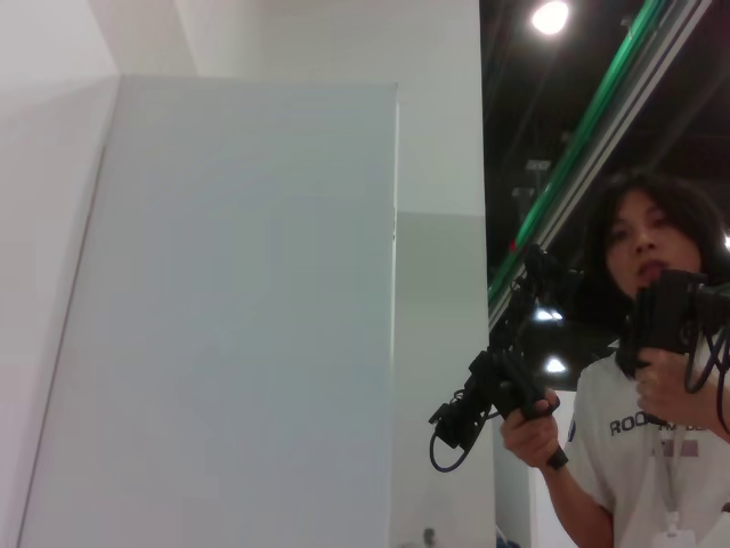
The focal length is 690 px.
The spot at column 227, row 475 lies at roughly 753 millimetres from the camera.
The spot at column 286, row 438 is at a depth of 772 millimetres.
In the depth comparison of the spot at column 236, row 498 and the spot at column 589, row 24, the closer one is the spot at column 236, row 498.
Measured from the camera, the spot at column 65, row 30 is 792 millimetres away.
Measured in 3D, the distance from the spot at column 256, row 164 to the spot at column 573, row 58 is 3776 millimetres.
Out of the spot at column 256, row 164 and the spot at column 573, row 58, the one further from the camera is the spot at column 573, row 58.
